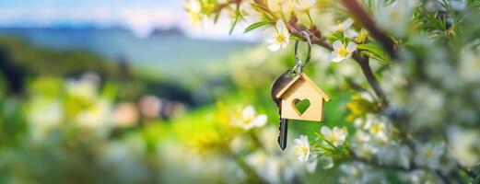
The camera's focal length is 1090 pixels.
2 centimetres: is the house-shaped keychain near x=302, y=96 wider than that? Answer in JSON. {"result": true}
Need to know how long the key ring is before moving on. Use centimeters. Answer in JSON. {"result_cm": 3.1}
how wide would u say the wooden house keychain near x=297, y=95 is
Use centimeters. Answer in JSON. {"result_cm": 4.3}
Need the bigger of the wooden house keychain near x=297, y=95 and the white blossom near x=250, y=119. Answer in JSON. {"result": "wooden house keychain"}
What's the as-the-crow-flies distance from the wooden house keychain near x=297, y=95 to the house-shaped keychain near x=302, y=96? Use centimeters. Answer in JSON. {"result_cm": 0.4}
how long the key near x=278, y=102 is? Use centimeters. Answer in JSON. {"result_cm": 5.5}
